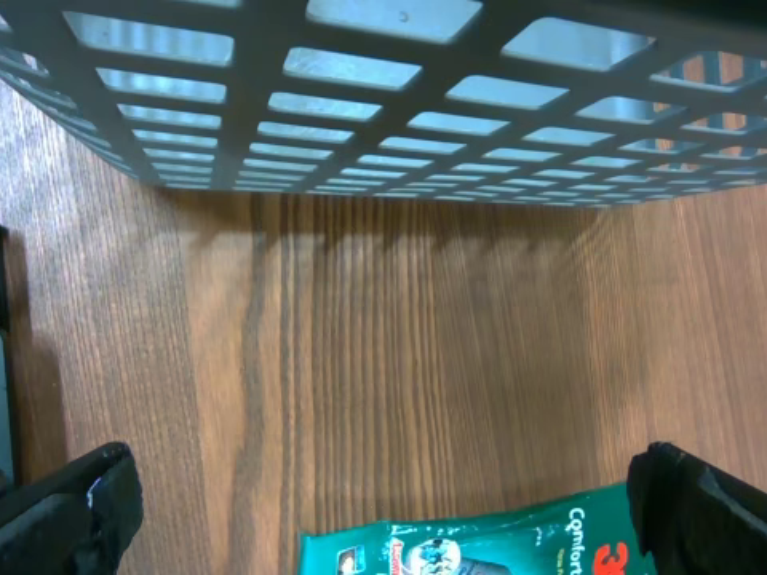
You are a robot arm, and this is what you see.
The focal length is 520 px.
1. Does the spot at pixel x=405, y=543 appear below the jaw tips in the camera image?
yes
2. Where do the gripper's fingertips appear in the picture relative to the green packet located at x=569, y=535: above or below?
above
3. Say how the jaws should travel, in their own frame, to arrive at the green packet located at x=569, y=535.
right: 12.0 centimetres; down: 22.8 centimetres; forward: 16.6 centimetres
